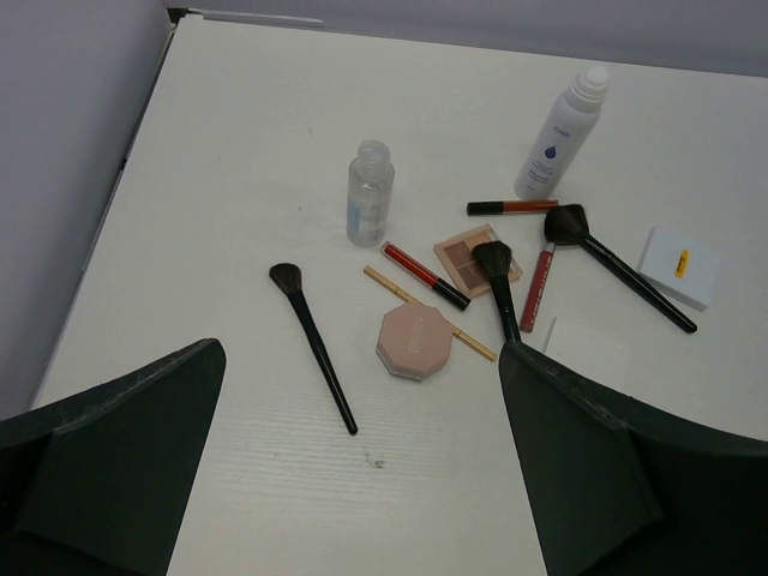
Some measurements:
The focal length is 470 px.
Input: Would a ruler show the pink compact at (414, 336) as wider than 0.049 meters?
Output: yes
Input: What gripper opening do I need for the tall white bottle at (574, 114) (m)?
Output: 0.04 meters
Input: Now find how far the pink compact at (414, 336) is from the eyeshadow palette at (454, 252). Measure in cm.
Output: 12 centimeters
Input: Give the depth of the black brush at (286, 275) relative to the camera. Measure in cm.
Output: 44 centimeters
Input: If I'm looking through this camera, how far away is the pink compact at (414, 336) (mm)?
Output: 406 millimeters
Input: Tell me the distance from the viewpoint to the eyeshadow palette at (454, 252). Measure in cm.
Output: 48 centimeters
